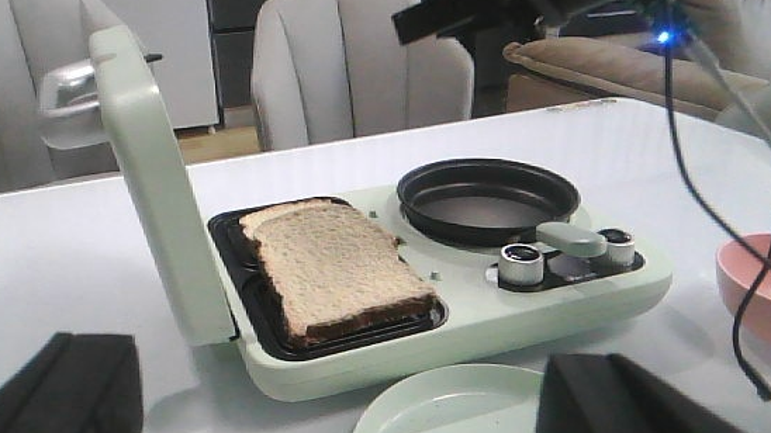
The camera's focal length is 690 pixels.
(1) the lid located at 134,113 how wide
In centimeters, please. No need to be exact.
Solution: I'd estimate 3 cm.
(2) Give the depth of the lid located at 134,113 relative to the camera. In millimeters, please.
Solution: About 352 mm.
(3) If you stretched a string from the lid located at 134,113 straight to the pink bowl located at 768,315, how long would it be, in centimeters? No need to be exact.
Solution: Looks like 45 cm.
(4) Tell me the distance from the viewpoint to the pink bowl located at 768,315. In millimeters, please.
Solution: It's 500 mm away.
